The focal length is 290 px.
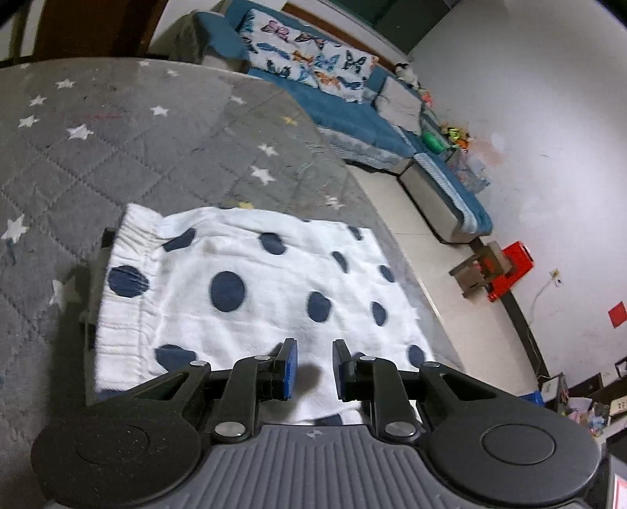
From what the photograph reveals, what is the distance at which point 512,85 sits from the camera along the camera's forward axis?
2.014m

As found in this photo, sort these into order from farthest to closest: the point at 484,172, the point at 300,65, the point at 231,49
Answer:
the point at 484,172 > the point at 300,65 > the point at 231,49

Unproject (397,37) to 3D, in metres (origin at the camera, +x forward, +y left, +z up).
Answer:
(2.544, -1.002, 2.858)

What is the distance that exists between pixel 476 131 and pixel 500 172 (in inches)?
20.41

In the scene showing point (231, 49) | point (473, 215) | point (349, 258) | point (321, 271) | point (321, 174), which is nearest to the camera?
point (321, 271)

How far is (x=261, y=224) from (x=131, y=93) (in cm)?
26.4

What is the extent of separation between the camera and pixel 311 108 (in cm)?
146.1

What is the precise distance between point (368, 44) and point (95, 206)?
3.227 m

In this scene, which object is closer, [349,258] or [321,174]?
[349,258]

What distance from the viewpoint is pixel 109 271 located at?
124 millimetres

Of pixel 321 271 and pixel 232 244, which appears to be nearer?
pixel 232 244

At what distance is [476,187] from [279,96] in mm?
2682

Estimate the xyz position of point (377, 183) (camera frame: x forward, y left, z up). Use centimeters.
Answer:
(219.3, -49.1, 71.6)

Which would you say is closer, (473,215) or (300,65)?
(300,65)

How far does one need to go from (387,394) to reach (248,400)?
4.0cm

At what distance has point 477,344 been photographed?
1.861m

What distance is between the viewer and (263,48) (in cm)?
137.5

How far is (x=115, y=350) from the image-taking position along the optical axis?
0.104 m

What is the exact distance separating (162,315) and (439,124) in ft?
11.201

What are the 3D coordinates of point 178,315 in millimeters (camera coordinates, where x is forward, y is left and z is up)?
(138, 71, -21)

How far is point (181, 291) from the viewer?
0.145 meters

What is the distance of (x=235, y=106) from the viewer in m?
0.346

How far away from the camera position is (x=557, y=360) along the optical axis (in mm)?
2125
